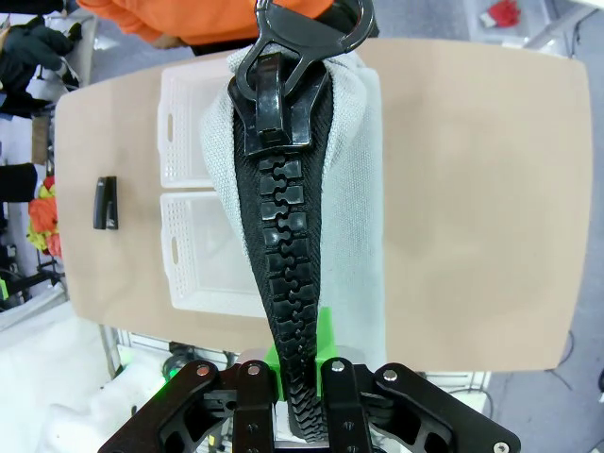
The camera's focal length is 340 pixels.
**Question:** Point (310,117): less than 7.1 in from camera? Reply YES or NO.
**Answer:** YES

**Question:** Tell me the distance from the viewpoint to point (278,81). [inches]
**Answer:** 3 in

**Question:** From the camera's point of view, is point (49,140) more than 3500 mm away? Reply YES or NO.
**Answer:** NO

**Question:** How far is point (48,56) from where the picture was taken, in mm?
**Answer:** 1231 mm

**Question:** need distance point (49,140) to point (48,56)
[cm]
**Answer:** 61 cm

